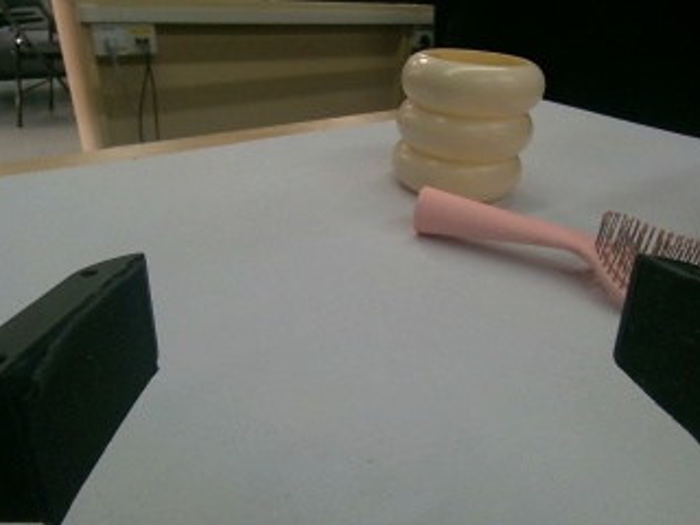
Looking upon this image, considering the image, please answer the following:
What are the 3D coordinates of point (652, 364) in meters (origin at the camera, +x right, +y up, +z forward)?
(0.056, -0.019, 0.088)

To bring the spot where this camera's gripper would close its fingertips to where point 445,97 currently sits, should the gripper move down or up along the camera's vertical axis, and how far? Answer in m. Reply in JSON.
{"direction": "up", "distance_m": 0.115}

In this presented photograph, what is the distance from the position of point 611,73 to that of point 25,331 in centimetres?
107.6

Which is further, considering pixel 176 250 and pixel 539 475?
pixel 176 250

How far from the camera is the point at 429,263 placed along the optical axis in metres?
0.289

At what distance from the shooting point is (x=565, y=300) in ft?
0.872

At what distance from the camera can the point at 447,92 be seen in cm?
32.3

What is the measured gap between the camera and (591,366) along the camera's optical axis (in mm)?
220

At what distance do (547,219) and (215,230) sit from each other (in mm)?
243

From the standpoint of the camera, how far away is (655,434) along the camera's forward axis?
189 millimetres

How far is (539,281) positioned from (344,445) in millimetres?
166

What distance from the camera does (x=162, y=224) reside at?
1.017 ft

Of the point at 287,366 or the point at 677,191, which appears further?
the point at 677,191

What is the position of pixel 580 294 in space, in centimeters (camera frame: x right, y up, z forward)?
(13.1, -1.8, 27.3)

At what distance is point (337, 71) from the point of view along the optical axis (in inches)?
69.55

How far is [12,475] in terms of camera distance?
0.057m

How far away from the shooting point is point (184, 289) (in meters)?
0.248

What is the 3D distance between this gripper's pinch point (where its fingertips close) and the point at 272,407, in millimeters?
98

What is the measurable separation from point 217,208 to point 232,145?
0.141 m

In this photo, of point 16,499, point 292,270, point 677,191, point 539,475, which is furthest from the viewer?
point 677,191

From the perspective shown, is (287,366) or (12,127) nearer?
(287,366)

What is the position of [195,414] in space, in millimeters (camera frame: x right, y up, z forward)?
(-59, -58, 179)

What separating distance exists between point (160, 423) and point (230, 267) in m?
0.112

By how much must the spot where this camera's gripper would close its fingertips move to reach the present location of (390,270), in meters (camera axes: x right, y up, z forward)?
(0.017, -0.002, 0.168)

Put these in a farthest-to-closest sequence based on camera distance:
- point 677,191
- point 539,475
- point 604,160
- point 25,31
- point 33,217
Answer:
point 25,31 > point 604,160 > point 677,191 > point 33,217 > point 539,475

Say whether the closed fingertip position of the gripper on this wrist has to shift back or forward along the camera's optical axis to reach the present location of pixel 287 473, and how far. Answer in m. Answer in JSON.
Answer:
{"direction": "forward", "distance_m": 0.049}

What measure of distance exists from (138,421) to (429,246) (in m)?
0.200
